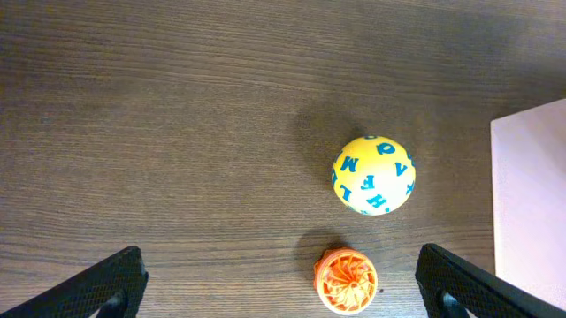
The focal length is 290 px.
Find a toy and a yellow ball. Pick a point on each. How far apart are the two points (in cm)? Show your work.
Toy: at (345, 269), depth ≈ 23.8 cm
Yellow ball: at (374, 172), depth ≈ 21.1 cm
Gap across the image ≈ 8.3 cm
Depth gap = 23.8 - 21.1 = 2.7 cm
Total distance = √(gap across the image² + depth gap²) = √(8.3² + 2.7²) = 8.7 cm
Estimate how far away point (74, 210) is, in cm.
23.8
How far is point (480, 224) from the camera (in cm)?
28.6
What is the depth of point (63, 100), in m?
0.249
